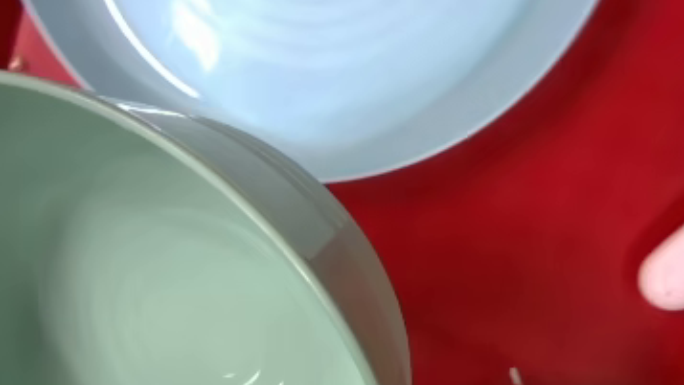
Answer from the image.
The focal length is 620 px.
Which of these is closer to the viewer: point column 472, row 90 or point column 253, row 251?
point column 253, row 251
Would you say point column 56, row 357 sits under 0.25 metres away from the camera?
Yes
Compute the depth of point column 110, row 343 in camera coordinates. I need it in meters. Leave out the unit.
0.138
What distance separates point column 372, row 205 from the camera, in meters? Leave out the unit.
0.205
